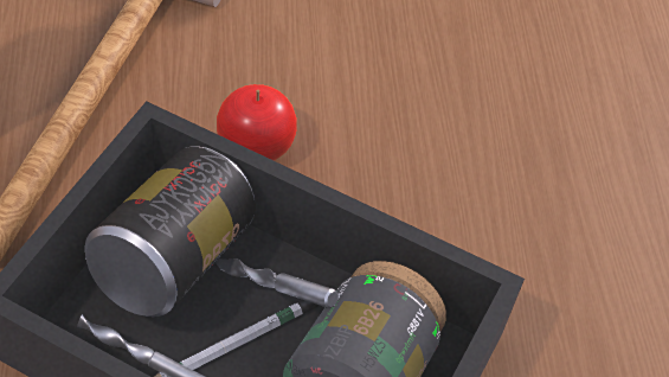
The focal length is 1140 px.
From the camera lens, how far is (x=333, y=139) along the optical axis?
92.4 centimetres

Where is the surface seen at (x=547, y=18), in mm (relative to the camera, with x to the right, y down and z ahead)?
(188, -150, 1028)

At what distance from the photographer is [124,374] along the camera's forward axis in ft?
2.294

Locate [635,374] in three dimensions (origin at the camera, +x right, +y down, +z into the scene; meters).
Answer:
(0.212, 0.131, 0.818)

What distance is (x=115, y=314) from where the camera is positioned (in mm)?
806

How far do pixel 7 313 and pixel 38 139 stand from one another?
196 millimetres

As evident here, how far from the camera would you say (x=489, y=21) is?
1020 millimetres

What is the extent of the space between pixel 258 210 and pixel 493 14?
31.7 centimetres

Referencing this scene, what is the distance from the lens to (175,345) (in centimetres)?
79.5

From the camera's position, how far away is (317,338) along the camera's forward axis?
0.716m

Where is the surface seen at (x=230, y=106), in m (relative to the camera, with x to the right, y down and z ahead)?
(-0.079, -0.063, 0.868)

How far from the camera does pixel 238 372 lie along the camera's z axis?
0.787m

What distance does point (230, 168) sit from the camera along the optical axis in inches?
31.23

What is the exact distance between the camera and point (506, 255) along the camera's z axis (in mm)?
870
